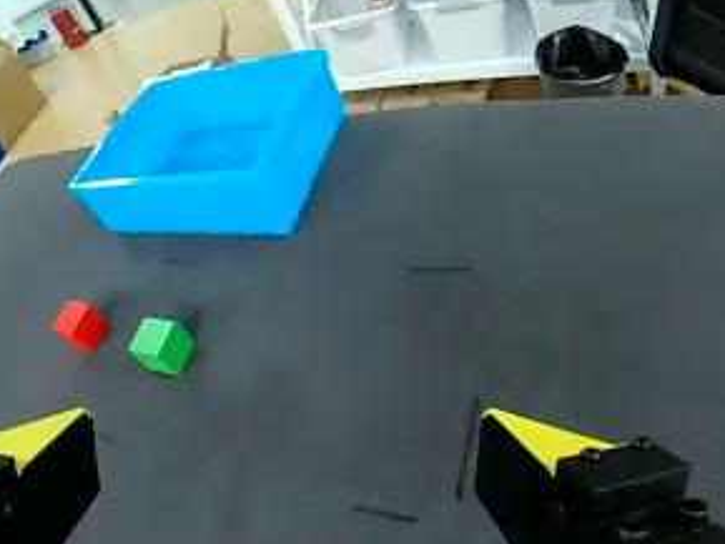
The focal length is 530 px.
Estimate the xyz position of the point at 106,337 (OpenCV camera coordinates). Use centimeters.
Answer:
(-21.1, 5.7, 40.4)

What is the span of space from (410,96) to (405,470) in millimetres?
1538

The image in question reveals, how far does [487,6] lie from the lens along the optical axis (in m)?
1.316

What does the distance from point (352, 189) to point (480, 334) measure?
0.174 metres

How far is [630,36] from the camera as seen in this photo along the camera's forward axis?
127.6 cm

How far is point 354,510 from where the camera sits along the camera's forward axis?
264mm

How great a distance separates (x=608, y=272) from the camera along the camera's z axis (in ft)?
0.997

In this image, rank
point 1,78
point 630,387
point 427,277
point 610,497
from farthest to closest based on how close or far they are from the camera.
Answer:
1. point 1,78
2. point 427,277
3. point 630,387
4. point 610,497

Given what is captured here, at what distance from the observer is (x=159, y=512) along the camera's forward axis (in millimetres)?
292

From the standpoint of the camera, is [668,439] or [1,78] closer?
[668,439]

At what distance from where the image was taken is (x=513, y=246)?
13.41 inches

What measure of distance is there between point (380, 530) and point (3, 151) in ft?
10.643

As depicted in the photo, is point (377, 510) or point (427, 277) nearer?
point (377, 510)

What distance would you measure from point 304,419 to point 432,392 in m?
0.078

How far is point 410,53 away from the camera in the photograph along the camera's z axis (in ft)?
5.145

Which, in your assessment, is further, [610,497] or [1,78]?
[1,78]

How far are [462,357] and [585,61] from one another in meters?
1.275

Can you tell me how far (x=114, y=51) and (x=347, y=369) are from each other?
3.441 m

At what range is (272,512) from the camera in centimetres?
27.5

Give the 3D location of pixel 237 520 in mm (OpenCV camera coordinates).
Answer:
(-69, 145, 278)

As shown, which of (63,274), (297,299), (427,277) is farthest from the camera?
(63,274)

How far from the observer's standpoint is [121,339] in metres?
0.397

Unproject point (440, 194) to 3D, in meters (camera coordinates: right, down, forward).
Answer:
(0.058, -0.057, 0.391)
